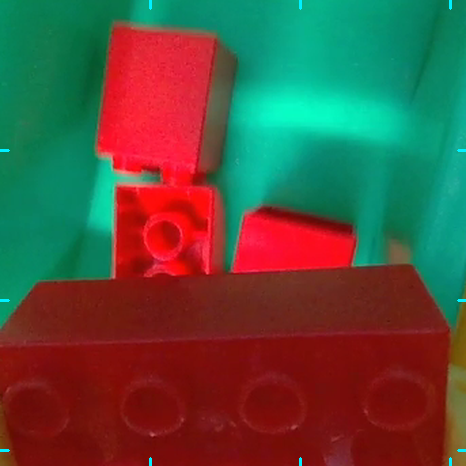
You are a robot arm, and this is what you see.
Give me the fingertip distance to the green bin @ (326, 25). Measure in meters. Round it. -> The gap from the gripper tips to the green bin @ (326, 25) is around 0.12 meters.
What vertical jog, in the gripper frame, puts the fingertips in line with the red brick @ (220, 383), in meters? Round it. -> Seen from the wrist camera, the red brick @ (220, 383) sits off the gripper axis vertically, at 0.02 meters up.
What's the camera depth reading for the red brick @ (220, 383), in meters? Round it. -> From the look of it, the red brick @ (220, 383) is 0.07 meters from the camera.
